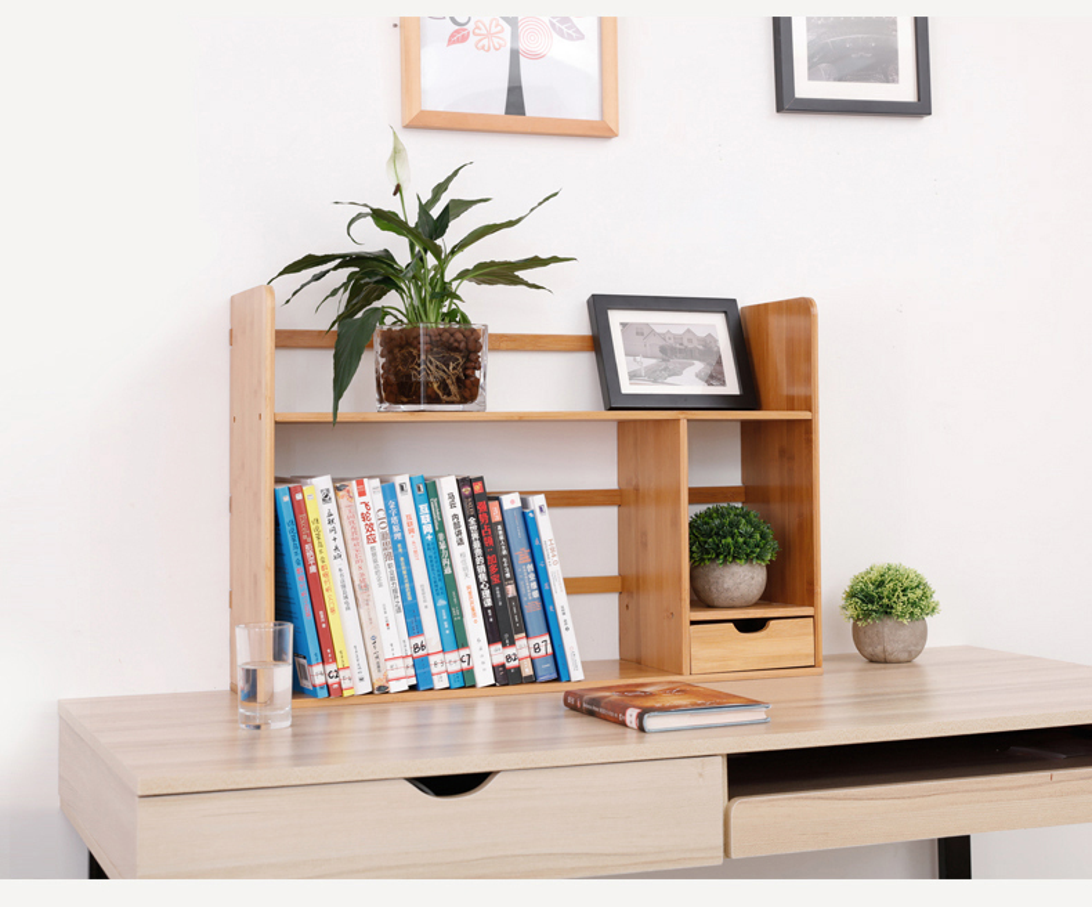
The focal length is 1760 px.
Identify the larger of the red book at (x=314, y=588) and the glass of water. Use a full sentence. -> In actual size, the bigger of the glass of water and the red book at (x=314, y=588) is the red book.
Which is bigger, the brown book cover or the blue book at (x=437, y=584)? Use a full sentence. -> For the blue book at (x=437, y=584) versus the brown book cover, the larger object is the blue book.
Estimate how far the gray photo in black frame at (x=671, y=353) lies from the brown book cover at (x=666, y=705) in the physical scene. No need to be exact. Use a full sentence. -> A string stretched from the brown book cover at (x=666, y=705) to the gray photo in black frame at (x=671, y=353) would measure 2 feet.
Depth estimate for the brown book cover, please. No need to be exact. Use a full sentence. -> The distance between the camera and the brown book cover comes out to 6 feet.
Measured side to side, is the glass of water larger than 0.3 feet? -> nope
